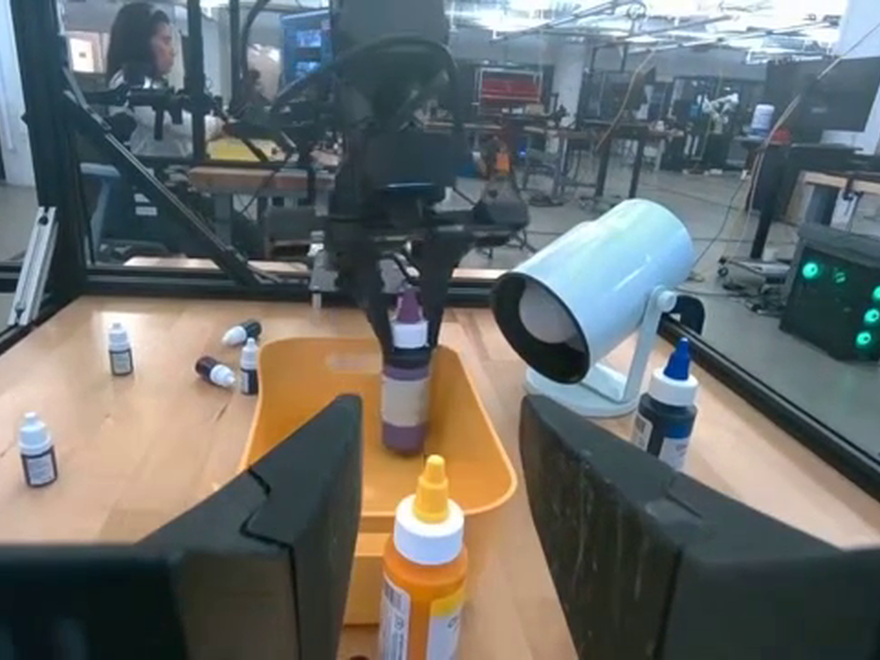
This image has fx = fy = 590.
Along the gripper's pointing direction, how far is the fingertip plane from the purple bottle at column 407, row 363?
Something like 27.7 cm.
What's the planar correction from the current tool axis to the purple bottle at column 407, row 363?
Shift 0.1 cm left and 11.0 cm down.
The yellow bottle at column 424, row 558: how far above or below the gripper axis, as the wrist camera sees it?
Just 10.7 cm down.
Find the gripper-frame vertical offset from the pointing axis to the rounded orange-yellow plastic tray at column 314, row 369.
Shift 13.0 cm down.
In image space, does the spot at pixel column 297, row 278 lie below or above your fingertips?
The spot at pixel column 297, row 278 appears above the fingertips in the photo.
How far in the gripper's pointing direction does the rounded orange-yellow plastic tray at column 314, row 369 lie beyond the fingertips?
Estimated 31.0 cm.
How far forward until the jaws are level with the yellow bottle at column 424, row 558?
Close to 8.6 cm.
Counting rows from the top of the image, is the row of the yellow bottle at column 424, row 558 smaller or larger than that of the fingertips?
The row number is larger for the yellow bottle at column 424, row 558.
